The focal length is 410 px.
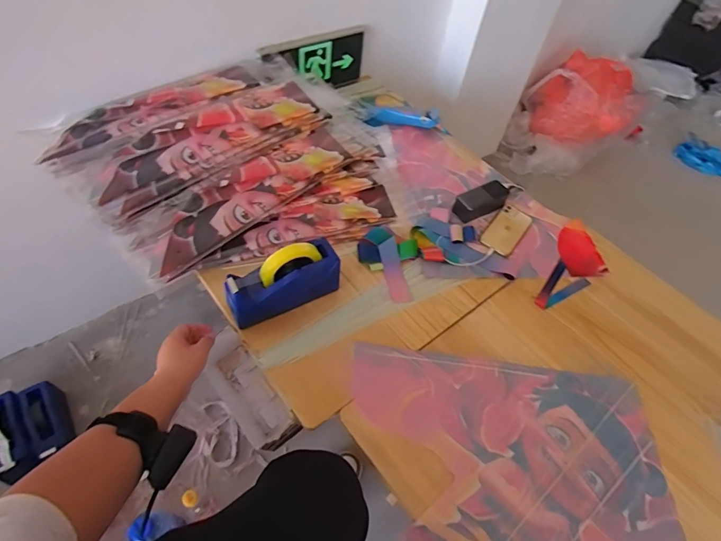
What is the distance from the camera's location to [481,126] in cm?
174.0

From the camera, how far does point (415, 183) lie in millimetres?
1004

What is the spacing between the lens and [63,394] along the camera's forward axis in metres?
1.077

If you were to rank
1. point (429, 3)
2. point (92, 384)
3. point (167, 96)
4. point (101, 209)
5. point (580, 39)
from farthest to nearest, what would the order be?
point (580, 39) → point (429, 3) → point (92, 384) → point (167, 96) → point (101, 209)

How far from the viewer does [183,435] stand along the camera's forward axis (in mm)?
515

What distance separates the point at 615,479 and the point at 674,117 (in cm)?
214.3

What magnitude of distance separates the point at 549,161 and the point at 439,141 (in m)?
0.941

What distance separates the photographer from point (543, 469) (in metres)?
0.657

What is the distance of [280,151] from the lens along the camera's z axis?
0.883 m

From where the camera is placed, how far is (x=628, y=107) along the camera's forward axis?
1.729 m

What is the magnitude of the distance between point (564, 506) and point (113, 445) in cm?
63.0

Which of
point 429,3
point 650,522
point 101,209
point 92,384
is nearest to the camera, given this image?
point 650,522

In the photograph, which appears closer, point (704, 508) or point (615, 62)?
point (704, 508)

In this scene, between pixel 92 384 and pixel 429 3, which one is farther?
pixel 429 3

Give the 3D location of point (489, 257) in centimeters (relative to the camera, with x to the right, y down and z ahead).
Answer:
(27.8, -2.8, 89.4)

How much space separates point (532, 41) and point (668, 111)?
1.091 m

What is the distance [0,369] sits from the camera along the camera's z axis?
1095 millimetres

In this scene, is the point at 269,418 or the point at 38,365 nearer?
the point at 269,418

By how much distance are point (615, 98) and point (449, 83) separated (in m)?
0.815

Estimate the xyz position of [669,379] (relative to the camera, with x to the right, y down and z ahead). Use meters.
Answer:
(0.601, 0.211, 0.805)

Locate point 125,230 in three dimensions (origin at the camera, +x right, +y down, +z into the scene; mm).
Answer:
(-437, -74, 769)

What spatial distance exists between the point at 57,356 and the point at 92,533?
3.065 ft

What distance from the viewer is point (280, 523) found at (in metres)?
0.595
